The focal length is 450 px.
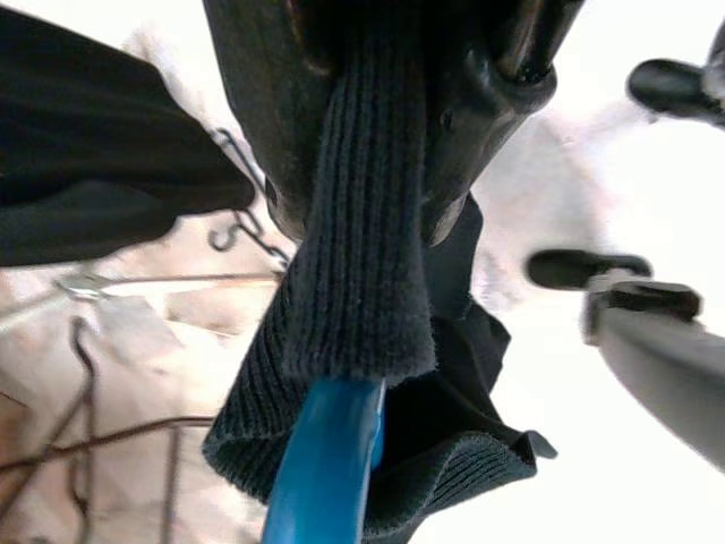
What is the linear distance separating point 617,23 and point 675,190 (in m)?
0.26

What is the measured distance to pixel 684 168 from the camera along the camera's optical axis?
65.4cm

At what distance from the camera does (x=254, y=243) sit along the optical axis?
0.88 metres

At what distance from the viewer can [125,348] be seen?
1017mm

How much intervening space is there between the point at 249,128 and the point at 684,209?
2.563 ft

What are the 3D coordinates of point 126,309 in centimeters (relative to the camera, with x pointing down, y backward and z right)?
(6.9, -99.4, -52.6)

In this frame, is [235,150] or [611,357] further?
[235,150]

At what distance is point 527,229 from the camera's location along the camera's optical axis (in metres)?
0.72

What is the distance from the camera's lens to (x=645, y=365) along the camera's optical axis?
27.6cm

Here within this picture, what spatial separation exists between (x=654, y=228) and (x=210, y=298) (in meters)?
0.81

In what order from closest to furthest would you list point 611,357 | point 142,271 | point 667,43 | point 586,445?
1. point 611,357
2. point 667,43
3. point 586,445
4. point 142,271

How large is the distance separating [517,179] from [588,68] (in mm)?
183

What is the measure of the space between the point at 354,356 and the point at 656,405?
276mm

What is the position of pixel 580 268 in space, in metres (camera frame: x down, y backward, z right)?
(-0.016, -0.665, 0.322)

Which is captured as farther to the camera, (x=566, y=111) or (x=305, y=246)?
(x=566, y=111)

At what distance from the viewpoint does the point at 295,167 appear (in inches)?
2.59

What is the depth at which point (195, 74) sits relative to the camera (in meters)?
0.86

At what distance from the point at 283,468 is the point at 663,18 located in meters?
0.81

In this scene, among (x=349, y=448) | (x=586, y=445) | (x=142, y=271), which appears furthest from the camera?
(x=142, y=271)

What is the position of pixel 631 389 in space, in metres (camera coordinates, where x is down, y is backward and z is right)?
(0.073, -0.294, 0.176)

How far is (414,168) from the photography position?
0.190ft

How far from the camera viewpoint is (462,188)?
0.07 m
